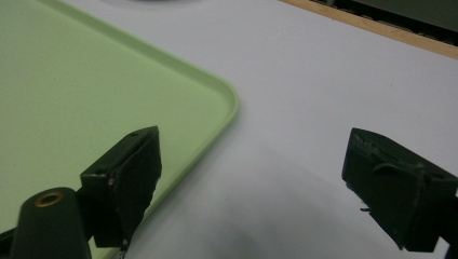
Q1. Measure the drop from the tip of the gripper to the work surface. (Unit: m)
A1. 0.056

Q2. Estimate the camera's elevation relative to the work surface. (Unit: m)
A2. 0.146

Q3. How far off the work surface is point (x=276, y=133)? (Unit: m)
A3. 0.000

